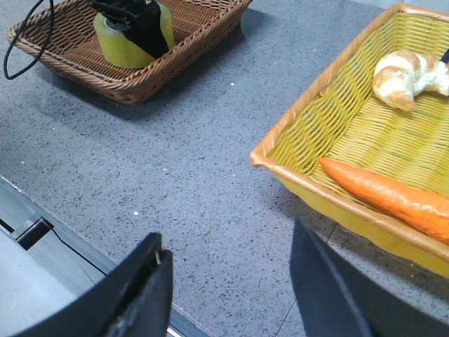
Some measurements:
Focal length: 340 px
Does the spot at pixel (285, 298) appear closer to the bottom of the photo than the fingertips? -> Yep.
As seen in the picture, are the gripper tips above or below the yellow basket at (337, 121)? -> Below.
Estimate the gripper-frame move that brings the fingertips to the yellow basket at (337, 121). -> Right by 130 millimeters, down by 29 millimeters, forward by 299 millimeters.
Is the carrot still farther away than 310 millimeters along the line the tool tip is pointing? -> Nope.
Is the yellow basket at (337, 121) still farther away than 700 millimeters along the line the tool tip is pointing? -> Nope.
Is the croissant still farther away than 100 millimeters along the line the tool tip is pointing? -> Yep.
